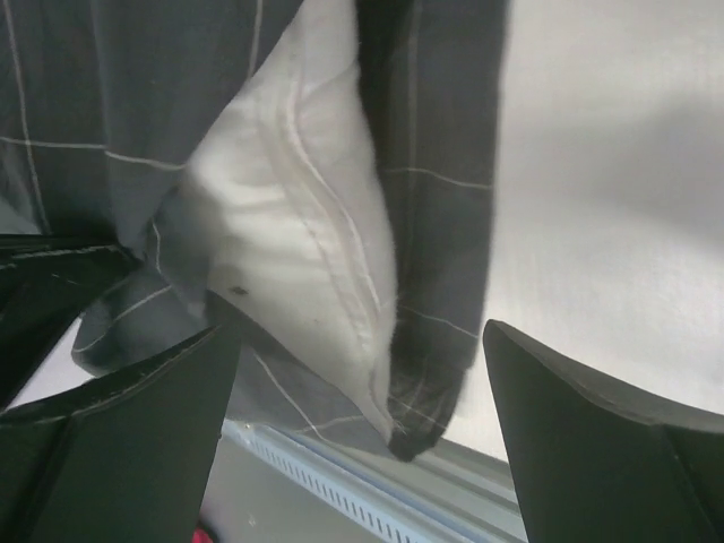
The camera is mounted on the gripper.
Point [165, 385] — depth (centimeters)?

It's 9.5 centimeters away.

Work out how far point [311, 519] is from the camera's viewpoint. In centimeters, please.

It's roughly 50.4 centimeters from the lens.

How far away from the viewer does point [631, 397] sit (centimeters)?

Somewhere near 8.2 centimeters.

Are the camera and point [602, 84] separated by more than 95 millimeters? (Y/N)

Y

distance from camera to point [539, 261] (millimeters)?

It's about 218 millimeters away.

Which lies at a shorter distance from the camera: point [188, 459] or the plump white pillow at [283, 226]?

That's point [188, 459].

